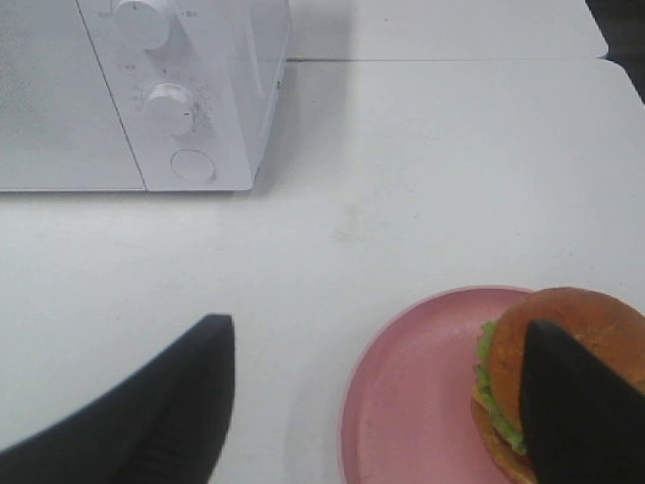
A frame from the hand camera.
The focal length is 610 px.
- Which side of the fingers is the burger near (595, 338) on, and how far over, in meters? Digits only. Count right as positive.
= 0.115
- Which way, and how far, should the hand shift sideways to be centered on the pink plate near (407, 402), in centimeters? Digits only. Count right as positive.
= 2.0
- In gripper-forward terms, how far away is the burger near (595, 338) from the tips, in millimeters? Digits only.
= 172
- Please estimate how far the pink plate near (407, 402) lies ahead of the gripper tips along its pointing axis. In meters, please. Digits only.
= 0.229
